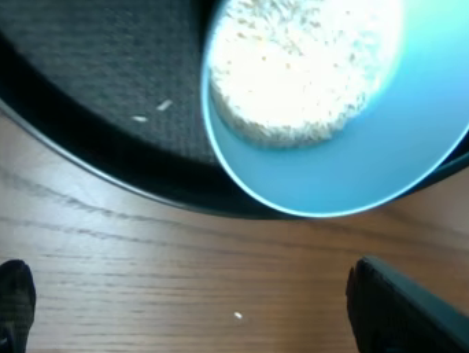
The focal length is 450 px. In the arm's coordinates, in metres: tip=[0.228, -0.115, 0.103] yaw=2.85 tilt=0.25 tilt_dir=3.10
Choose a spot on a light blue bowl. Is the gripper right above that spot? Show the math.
Light blue bowl: at (331, 179)
Where the gripper would land: (129, 105)
Gap right in the image ≈ 0.087 m
Gap up in the image ≈ -0.032 m
Image right, in the arm's axes = (cos(yaw), sin(yaw)) = (cos(2.85), sin(2.85)) = (-0.958, 0.287)
Image up, in the arm's axes = (-sin(yaw), cos(yaw)) = (-0.287, -0.958)
Move = gap right × image right + gap up × image up = 0.087 × (-0.958, 0.287) + (-0.032) × (-0.287, -0.958) = (-0.074, 0.056) m
Target = tip + move = (0.228, -0.115) + (-0.074, 0.056) = (0.154, -0.059) m
Length of the move = √((-0.074)² + 0.056²) = 0.093 m
Lined up (within 0.02 m)? 0.093 ≥ 0.02, so no
